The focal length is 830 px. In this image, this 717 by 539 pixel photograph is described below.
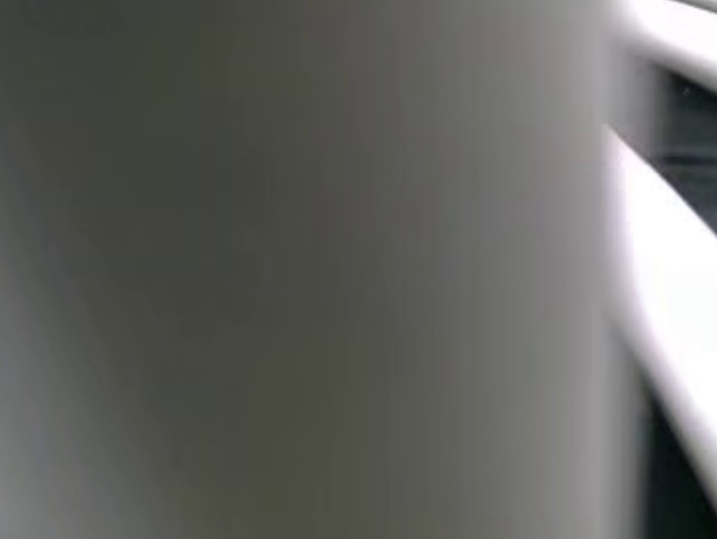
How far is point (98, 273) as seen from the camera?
6.3 cm

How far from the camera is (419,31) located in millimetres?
59

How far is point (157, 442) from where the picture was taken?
0.07 m

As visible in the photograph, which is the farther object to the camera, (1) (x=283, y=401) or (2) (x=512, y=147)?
(2) (x=512, y=147)

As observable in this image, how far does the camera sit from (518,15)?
3.32 inches

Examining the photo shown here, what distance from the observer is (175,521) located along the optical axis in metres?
0.07

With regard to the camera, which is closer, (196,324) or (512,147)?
(196,324)

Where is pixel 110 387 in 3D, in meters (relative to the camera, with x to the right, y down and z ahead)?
(-0.019, 0.009, 0.066)

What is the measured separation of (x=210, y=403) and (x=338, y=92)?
0.083ft

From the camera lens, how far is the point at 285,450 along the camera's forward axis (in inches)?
2.50

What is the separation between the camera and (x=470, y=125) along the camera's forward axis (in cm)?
7.5

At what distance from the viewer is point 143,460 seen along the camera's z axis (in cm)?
6.7

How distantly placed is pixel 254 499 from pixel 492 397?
0.81 inches

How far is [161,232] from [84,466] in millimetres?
21

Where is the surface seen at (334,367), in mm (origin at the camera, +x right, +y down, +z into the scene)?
(-2, 7, 61)

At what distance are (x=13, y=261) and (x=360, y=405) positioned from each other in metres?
0.03

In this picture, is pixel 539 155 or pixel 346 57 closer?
pixel 346 57

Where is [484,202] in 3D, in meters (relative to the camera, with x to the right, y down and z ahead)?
(0.012, -0.007, 0.079)

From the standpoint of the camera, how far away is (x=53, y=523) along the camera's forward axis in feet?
0.23

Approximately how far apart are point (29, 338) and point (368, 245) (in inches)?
1.12
